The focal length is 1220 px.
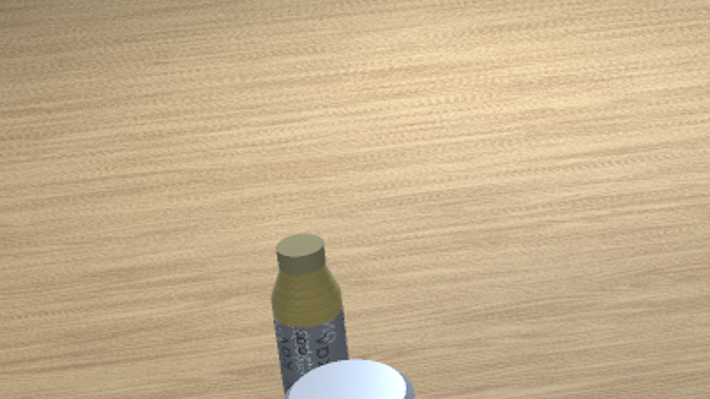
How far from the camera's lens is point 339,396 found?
60.6 cm

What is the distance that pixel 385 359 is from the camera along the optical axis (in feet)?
2.794

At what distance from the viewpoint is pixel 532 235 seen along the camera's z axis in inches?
39.00

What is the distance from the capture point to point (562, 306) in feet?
2.917

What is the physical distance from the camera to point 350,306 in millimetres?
920

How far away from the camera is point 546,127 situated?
1.186m

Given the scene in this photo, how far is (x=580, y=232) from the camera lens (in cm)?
98.8

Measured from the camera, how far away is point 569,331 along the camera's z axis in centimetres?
85.9

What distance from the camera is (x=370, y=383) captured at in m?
0.613
